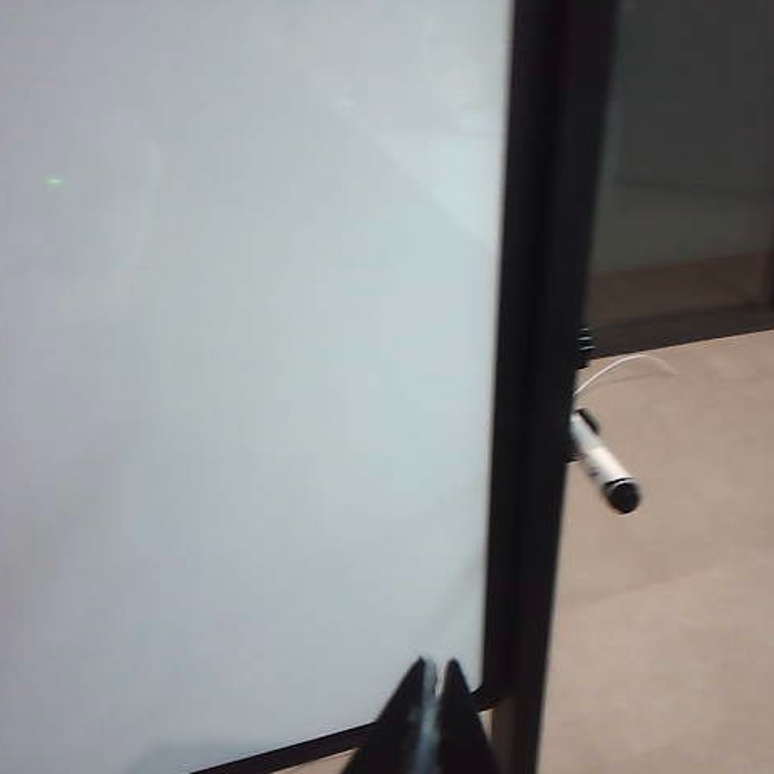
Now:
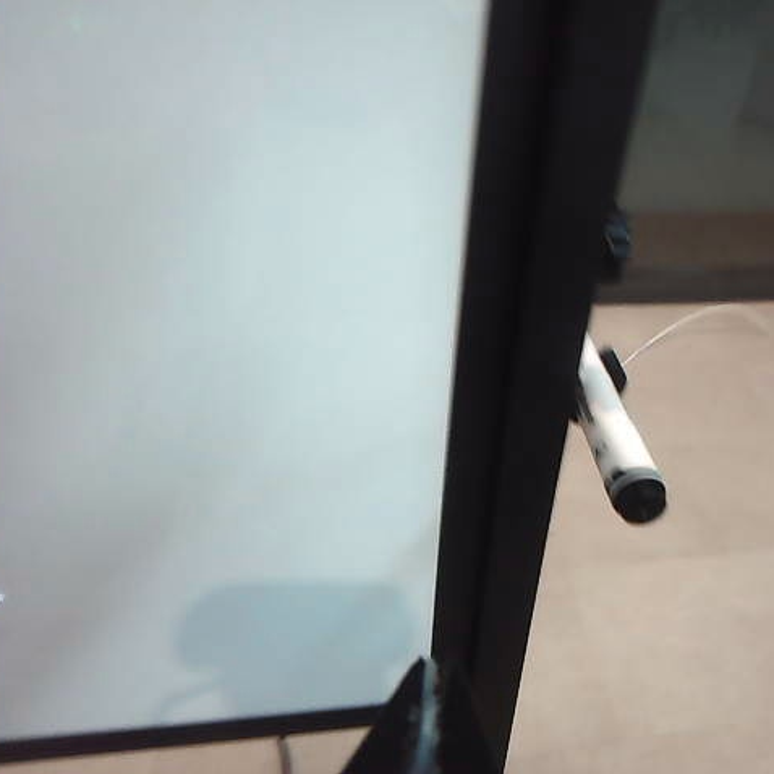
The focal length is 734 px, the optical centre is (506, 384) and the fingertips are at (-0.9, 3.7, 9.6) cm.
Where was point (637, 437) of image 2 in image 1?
[616, 459]
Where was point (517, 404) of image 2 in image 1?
[533, 454]
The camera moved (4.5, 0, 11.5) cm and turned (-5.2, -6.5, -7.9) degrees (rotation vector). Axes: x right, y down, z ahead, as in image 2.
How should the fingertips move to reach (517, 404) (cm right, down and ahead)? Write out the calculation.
Match in image 1: (533, 454)
Lens distortion: small
With the camera's turn undone = (533, 454) rotated by (5.2, 6.5, 7.9) degrees = (611, 396)
Shift in x = 611 - 517 = 94 px
Pixels from centre = 611 - 506 = 105 px
Depth = (focal length * move right - pixels from centre * move ahead) / shift = (734 * 4.5 - 105 * 11.5) / 94 = (3303 - 1207.5) / 94 = 2095.5 / 94 = 22.3 cm
Right of the camera = (x - centre x) * depth / focal length = (517 - 506) * 22.3 / 734 = 0.3 cm
Down from the camera = (y - centre y) * depth / focal length = (404 - 384) * 22.3 / 734 = 0.6 cm
From the fingertips = (right, down, depth) - fingertips = (0.3, 0.6, 22.3) - (-0.9, 3.7, 9.6) = (1.2, -3.1, 12.7) cm
Would the fingertips close on that exact spot? no
